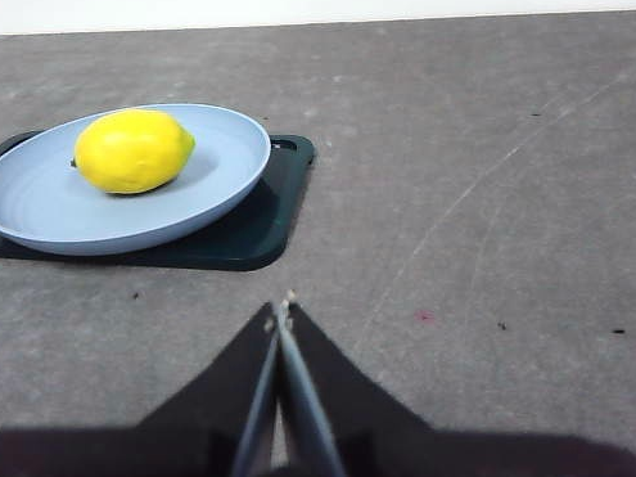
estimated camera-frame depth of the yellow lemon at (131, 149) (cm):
38.5
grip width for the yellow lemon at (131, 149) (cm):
7.8
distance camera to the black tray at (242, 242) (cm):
36.2
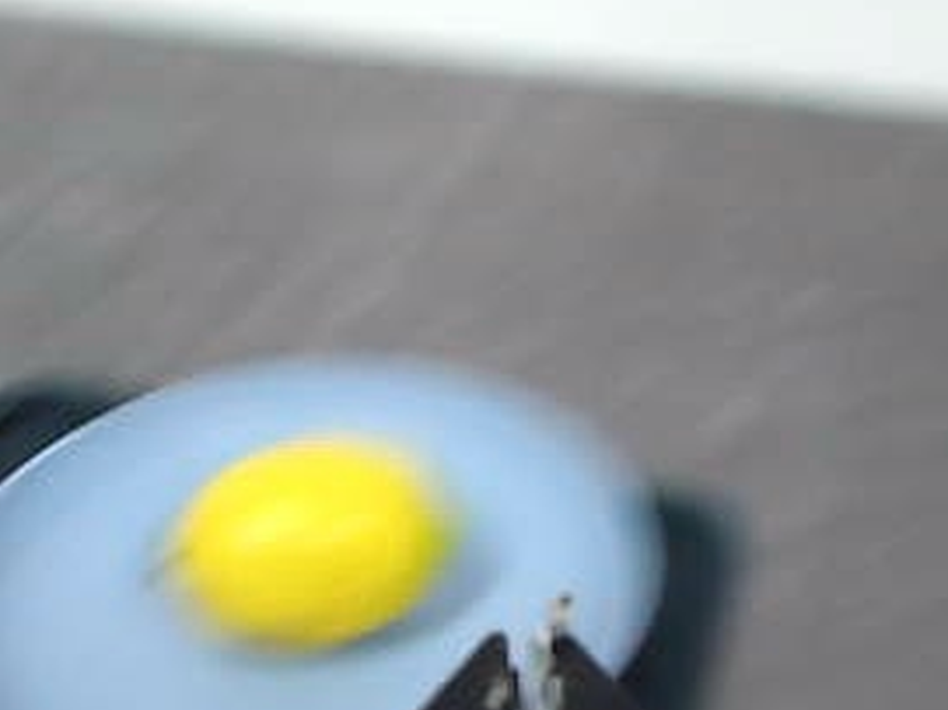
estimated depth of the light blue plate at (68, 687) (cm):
44.4
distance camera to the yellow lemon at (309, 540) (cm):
43.0
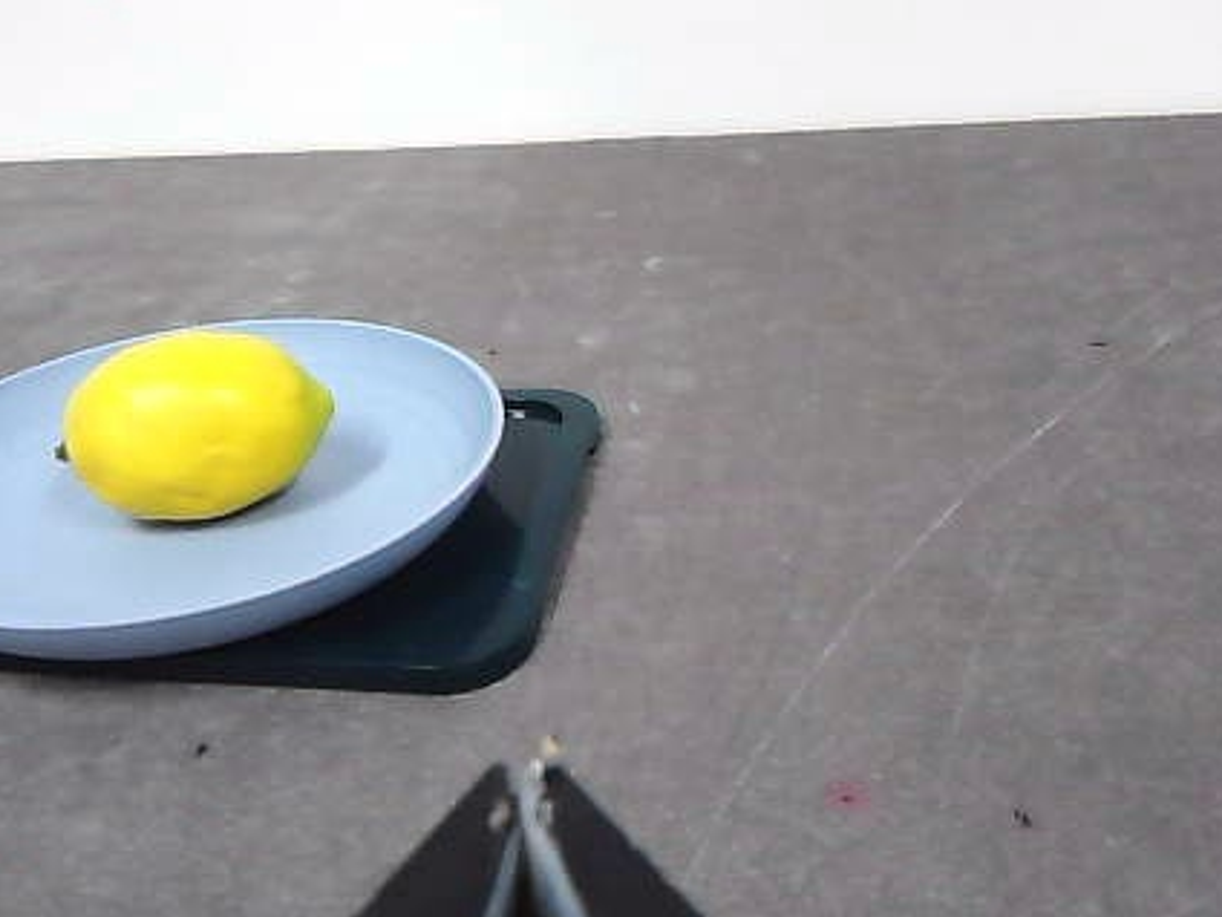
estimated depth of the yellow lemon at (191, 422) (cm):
38.5
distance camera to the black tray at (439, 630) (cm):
36.2
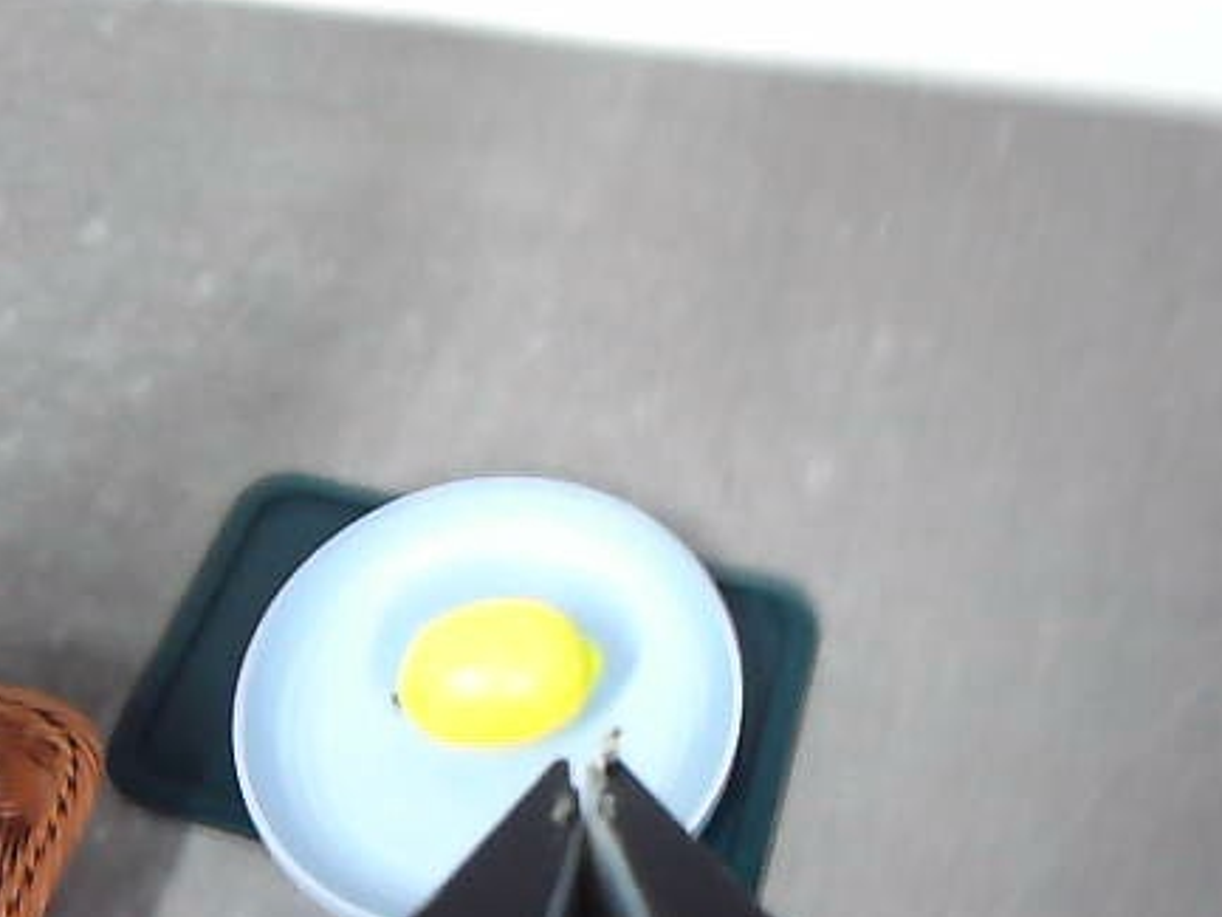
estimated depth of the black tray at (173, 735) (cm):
53.2
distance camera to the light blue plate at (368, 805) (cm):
50.5
